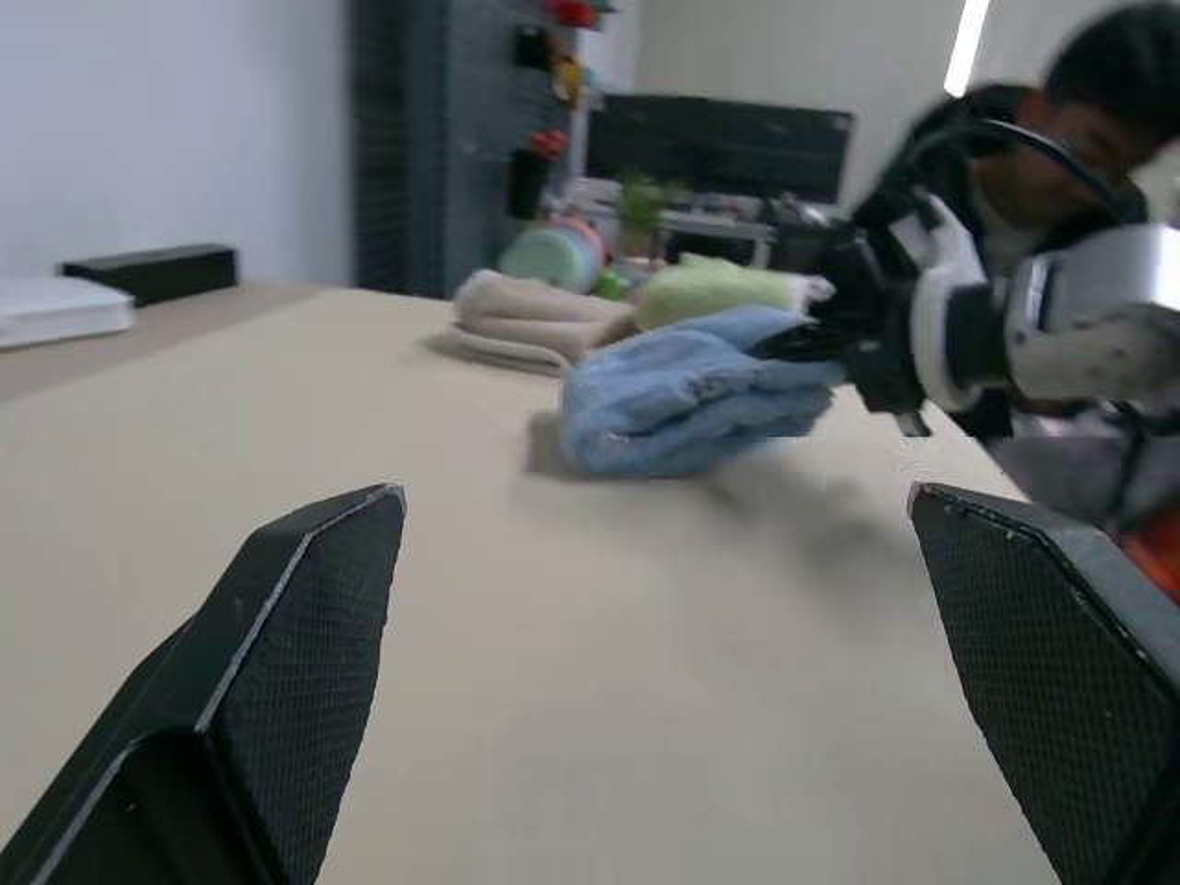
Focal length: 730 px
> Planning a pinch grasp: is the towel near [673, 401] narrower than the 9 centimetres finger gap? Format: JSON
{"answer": false}
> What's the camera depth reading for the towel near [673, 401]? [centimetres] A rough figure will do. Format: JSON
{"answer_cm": 37}
